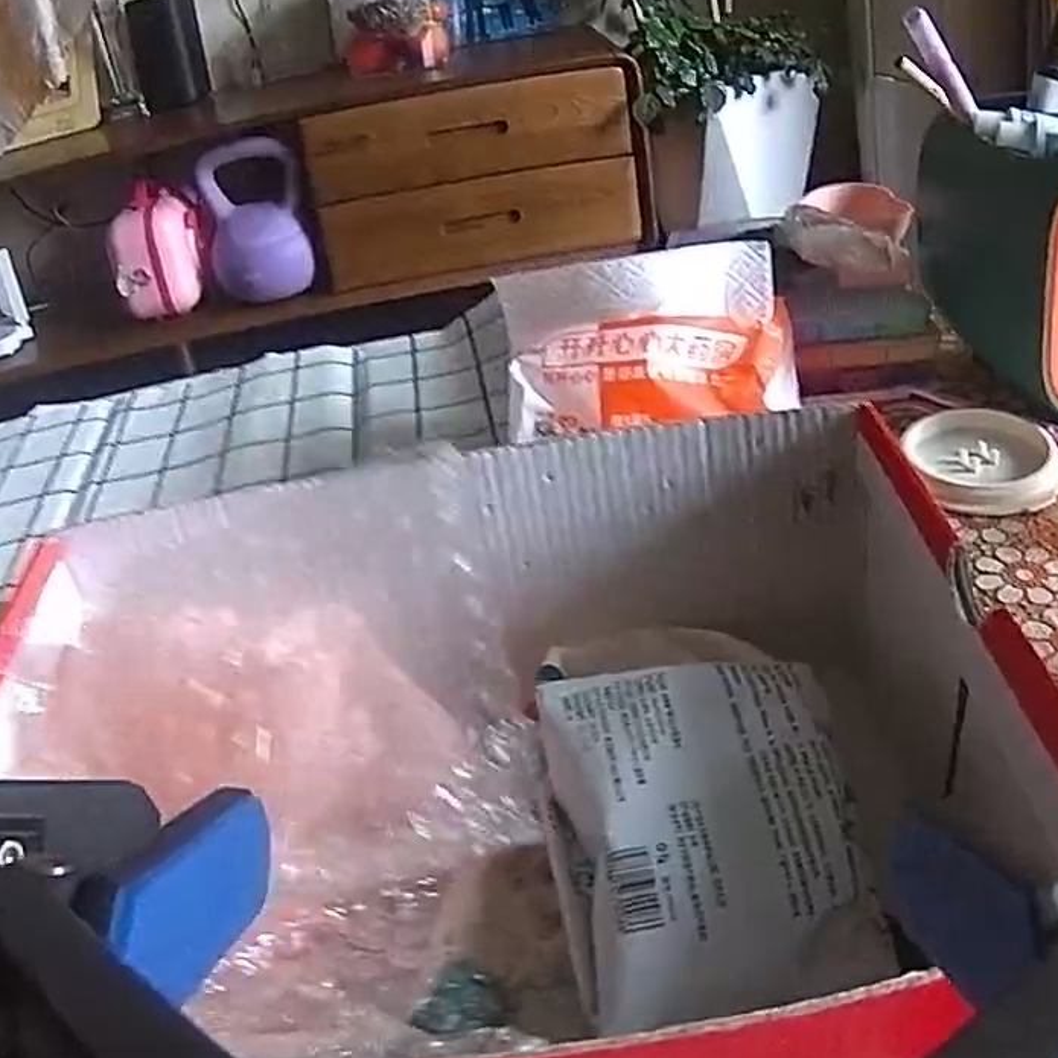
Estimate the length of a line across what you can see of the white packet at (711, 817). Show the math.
True size ≈ 8.1 cm
Opposite edges: (549, 851), (853, 788)
Apparent size = sqrt((853 - 549)^2 + (851 - 788)^2) = 310 px
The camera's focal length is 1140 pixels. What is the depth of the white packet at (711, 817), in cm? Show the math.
Distance = focal length * true size / apparent size = 1140 * 8.1 / 310 = 29.8 cm
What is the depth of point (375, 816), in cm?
30.6
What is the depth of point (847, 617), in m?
0.388
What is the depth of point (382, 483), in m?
0.357
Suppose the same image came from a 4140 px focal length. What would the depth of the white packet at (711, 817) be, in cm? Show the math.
Distance = focal length * true size / apparent size = 4140 * 8.1 / 310 = 108.2 cm
